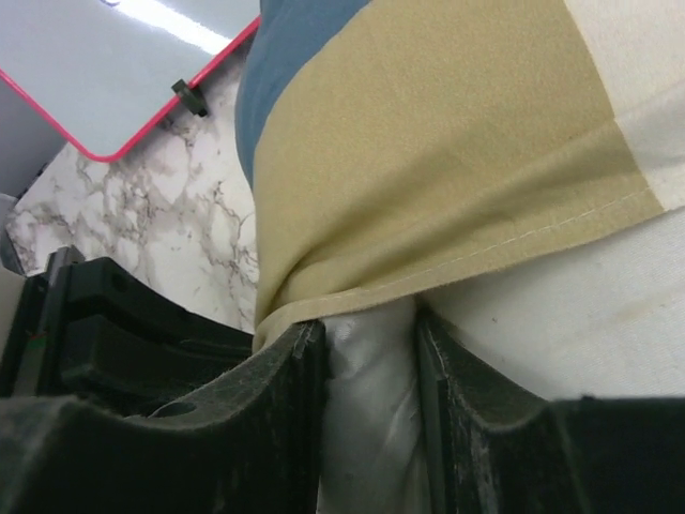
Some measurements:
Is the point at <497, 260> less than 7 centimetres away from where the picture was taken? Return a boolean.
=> false
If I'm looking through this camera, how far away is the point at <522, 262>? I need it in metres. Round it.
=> 0.12 metres
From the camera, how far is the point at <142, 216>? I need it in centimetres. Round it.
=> 46 centimetres
